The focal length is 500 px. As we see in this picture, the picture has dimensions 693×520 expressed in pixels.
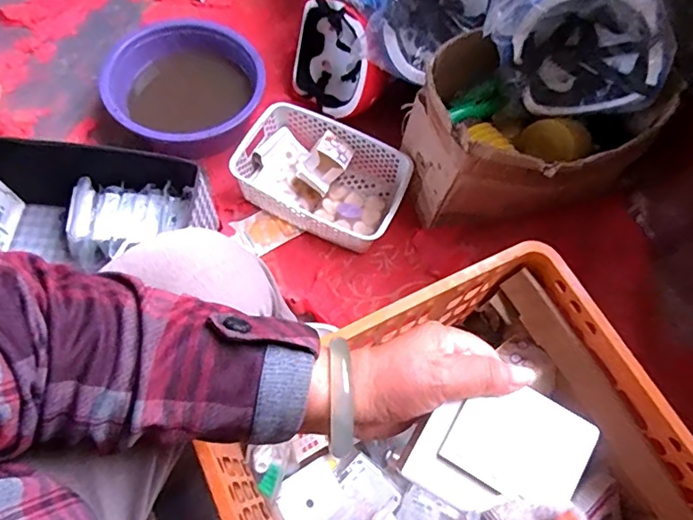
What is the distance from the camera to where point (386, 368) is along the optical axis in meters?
0.304

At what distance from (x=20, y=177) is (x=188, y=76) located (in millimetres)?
365

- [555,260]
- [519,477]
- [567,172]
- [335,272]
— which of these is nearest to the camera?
[519,477]

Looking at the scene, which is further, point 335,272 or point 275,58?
point 275,58

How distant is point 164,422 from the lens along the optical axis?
0.294 metres

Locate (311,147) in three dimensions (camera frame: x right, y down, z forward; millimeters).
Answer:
(-68, -217, 967)

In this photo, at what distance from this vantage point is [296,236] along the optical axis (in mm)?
929

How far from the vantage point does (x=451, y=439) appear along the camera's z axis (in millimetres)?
304

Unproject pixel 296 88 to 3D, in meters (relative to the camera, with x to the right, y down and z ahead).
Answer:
(-0.105, -0.358, 1.038)

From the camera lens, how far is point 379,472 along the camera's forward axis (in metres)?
0.714

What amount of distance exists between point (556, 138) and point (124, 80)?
0.788 m

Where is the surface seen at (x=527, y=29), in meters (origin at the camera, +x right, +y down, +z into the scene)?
(0.258, -0.329, 0.709)

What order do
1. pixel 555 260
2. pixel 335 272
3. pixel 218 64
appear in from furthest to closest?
1. pixel 218 64
2. pixel 335 272
3. pixel 555 260

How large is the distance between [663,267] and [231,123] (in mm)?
811

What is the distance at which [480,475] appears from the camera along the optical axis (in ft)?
0.987

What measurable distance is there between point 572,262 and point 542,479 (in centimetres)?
75.6

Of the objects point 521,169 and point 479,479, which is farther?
point 521,169

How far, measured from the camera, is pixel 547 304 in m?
0.632

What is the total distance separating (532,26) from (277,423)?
66.2 cm

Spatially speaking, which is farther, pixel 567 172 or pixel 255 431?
pixel 567 172

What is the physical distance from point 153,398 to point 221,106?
892mm

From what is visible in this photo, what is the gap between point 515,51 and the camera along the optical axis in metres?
0.743

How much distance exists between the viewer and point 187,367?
0.973ft
